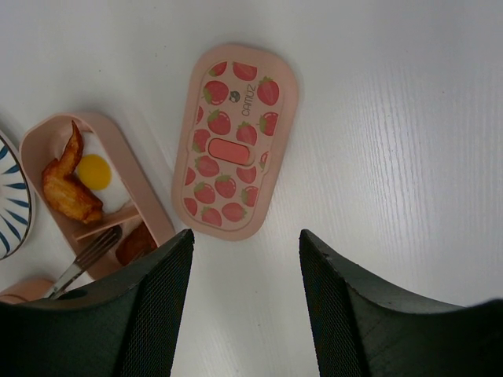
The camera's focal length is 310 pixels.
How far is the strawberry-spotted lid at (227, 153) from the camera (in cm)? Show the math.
Real span: about 18.7 cm
Opposite edges: (208, 233), (254, 49)
Span in the image = sqrt((254 - 208)^2 + (233 - 49)^2) = 190 px
Distance = focal length * real span / span in the image = 310 * 18.7 / 190 = 30.5 cm
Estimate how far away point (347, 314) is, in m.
0.077
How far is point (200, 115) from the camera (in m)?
0.294
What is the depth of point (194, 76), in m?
0.285
